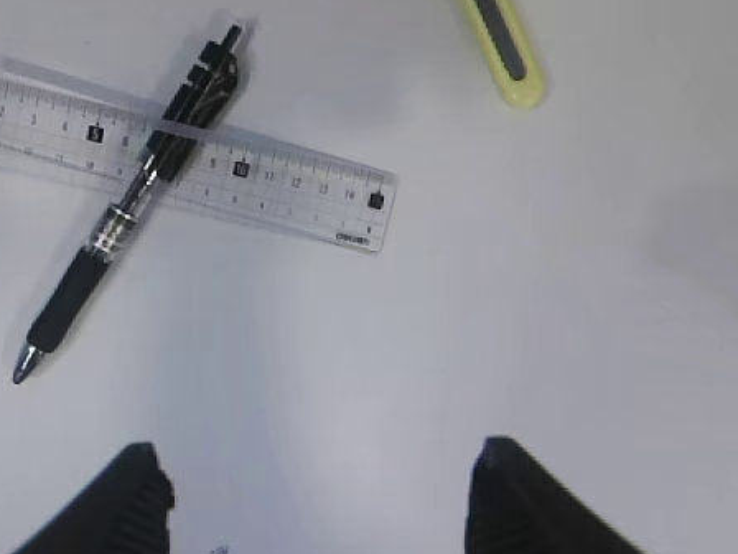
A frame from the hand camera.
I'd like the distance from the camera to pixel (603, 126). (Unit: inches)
roughly 11.7 inches
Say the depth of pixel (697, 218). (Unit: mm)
roughly 304 millimetres
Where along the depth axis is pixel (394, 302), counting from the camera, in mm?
roughly 299 millimetres
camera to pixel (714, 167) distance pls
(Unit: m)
roughly 0.303 metres
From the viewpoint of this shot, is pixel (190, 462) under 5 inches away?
no
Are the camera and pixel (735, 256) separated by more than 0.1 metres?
yes
